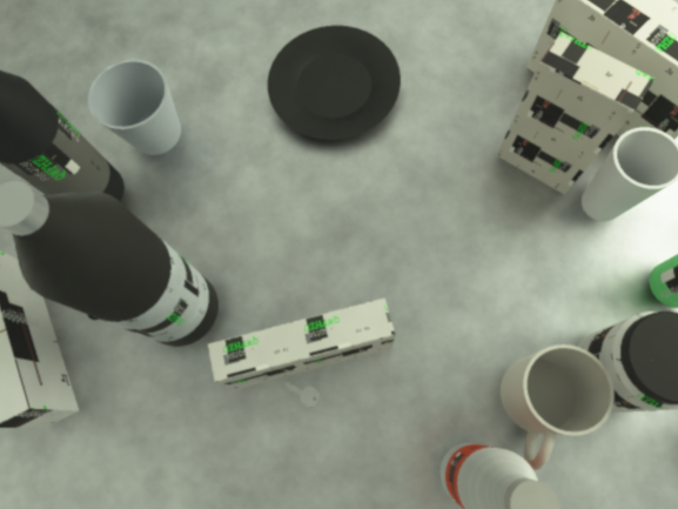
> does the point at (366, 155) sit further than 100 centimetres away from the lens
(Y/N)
N
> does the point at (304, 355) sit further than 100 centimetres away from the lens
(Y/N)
N
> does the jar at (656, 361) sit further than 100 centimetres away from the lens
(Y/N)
N
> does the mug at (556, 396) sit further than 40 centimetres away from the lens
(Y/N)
Y
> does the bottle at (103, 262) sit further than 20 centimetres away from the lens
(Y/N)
Y
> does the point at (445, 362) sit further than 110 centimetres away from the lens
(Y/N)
N
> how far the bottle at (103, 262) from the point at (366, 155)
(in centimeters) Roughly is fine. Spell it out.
thirty-seven centimetres
